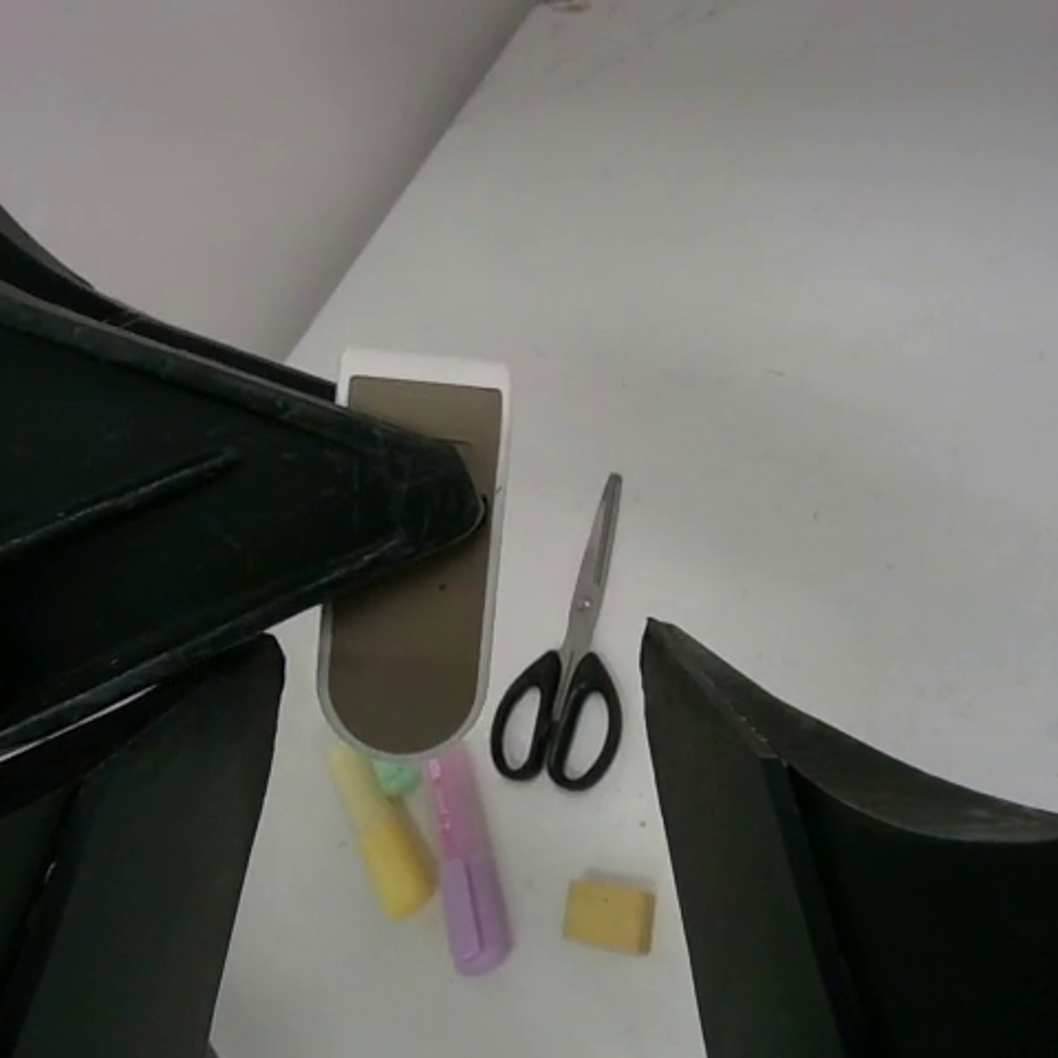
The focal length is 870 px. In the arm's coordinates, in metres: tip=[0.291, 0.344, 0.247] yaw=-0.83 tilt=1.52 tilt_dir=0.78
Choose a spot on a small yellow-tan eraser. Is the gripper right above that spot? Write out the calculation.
Small yellow-tan eraser: pixel (607, 915)
Where the gripper would land: (461, 648)
Offset right in the image ≈ -0.082 m (measured parallel to the ground, though from here the point appears right of the landing spot)
Offset up in the image ≈ 0.005 m (measured parallel to the ground, though from here the point appears below the landing spot)
Image right, in the arm's axes = (cos(yaw), sin(yaw)) = (cos(-0.83), sin(-0.83)) = (0.675, -0.738)
Image up, in the arm's axes = (-sin(yaw), cos(yaw)) = (0.738, 0.675)
Move = offset right · image right + offset up · image up = -0.082 · (0.675, -0.738) + 0.005 · (0.738, 0.675) = (-0.052, 0.064) m
Goal = tip + move = (0.291, 0.344) + (-0.052, 0.064) = (0.239, 0.408) m
Length of the move = √((-0.052)² + 0.064²) = 0.082 m
Lined up (within 0.02 m)? 0.082 ≥ 0.02, so no
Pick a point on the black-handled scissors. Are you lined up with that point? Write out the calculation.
Black-handled scissors: pixel (567, 673)
Where the gripper would land: (461, 648)
Offset right in the image ≈ -0.094 m (measured parallel to the ground, though from here the point appears right of the landing spot)
Offset up in the image ≈ 0.112 m (measured parallel to the ground, though from here the point appears below the landing spot)
Image right, in the arm's axes = (cos(yaw), sin(yaw)) = (cos(-0.83), sin(-0.83)) = (0.675, -0.738)
Image up, in the arm's axes = (-sin(yaw), cos(yaw)) = (0.738, 0.675)
Move = offset right · image right + offset up · image up = -0.094 · (0.675, -0.738) + 0.112 · (0.738, 0.675) = (0.019, 0.145) m
Goal = tip + move = (0.291, 0.344) + (0.019, 0.145) = (0.310, 0.489) m
Length of the move = √(0.019² + 0.145²) = 0.146 m
Lined up (within 0.02 m)? 0.146 ≥ 0.02, so no
